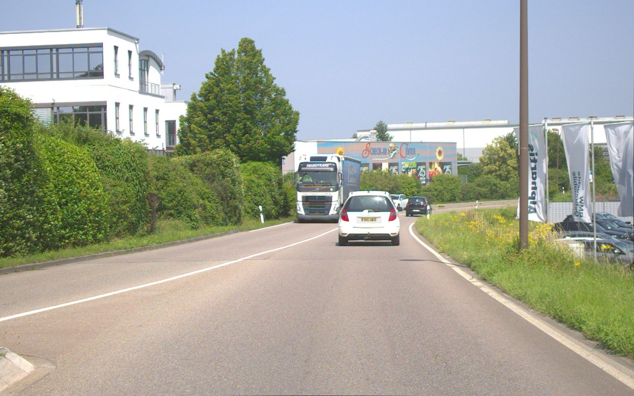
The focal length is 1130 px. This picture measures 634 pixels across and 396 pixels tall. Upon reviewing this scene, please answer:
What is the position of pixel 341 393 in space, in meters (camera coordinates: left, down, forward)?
(-0.20, 1.46, 8.33)

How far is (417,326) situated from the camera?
12.3 m

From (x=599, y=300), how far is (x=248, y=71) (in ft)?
195

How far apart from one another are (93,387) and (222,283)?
33.7ft

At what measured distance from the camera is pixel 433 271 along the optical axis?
2105cm

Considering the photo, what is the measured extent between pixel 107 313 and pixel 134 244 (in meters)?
17.3

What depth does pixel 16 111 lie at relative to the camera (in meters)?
24.5

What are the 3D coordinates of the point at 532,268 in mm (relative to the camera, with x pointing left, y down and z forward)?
(-3471, 1175, 18048)

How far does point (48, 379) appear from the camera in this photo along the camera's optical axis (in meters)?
8.92

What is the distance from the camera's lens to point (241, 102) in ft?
219

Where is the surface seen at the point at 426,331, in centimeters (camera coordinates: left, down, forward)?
(-118, 144, 1198)

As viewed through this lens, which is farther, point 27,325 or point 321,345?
point 27,325

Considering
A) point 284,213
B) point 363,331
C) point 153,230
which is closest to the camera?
point 363,331

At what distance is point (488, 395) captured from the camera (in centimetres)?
830

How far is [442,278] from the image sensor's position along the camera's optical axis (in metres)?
19.3

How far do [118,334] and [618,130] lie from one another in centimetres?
3307

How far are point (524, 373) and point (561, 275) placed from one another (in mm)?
7611

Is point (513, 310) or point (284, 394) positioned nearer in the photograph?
point (284, 394)

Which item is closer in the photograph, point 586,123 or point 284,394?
point 284,394

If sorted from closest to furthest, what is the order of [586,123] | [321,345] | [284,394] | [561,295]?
1. [284,394]
2. [321,345]
3. [561,295]
4. [586,123]

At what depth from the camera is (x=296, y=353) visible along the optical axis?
10.3 m

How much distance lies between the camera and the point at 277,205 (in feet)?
207

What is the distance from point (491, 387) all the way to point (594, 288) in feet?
21.6
